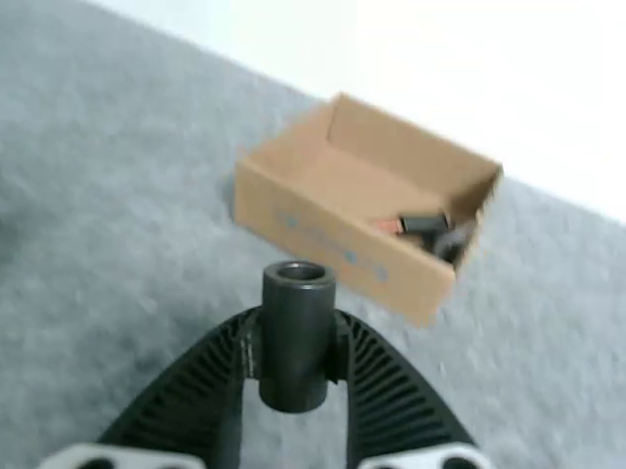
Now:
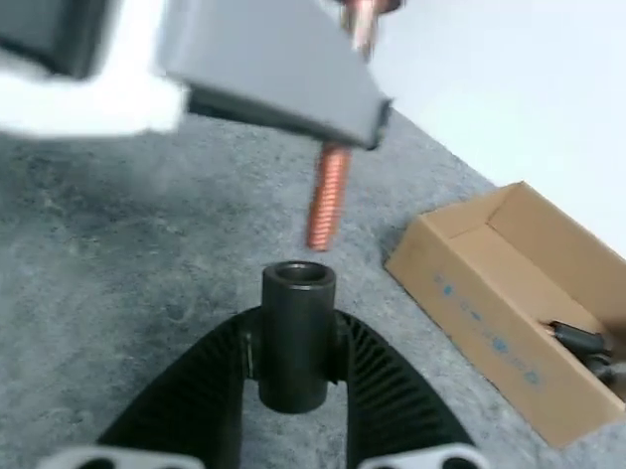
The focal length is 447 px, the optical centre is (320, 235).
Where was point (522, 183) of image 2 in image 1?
[342, 93]
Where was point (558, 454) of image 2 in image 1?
[427, 329]
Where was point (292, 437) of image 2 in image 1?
hidden
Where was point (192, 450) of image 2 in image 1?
on the gripper
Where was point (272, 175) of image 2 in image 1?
[90, 165]
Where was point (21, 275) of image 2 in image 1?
out of view
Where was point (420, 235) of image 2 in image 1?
[250, 180]
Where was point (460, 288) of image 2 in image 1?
[300, 217]
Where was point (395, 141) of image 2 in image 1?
[222, 87]
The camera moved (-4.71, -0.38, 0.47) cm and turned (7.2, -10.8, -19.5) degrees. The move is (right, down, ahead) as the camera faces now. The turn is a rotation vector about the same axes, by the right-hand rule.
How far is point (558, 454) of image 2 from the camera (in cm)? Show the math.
Match in image 1: (427, 329)
Lens distortion: small
Without the rotation = (427, 329) rotated by (-7.2, 10.8, 19.5) degrees = (474, 445)
Disparity in x = 474 - 558 = -84 px
Pixels from centre = 474 - 320 = 154 px
Depth = (focal length * move right - pixels from centre * move ahead) / disparity = (447 * (-4.71) - 154 * 0.47) / (-84) = (-2105.37 - 72.38) / (-84) = -2177.75 / (-84) = 25.9 cm
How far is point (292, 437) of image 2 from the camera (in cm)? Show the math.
Match in image 1: hidden, so can't triangulate
Estimated depth: about 20.8 cm
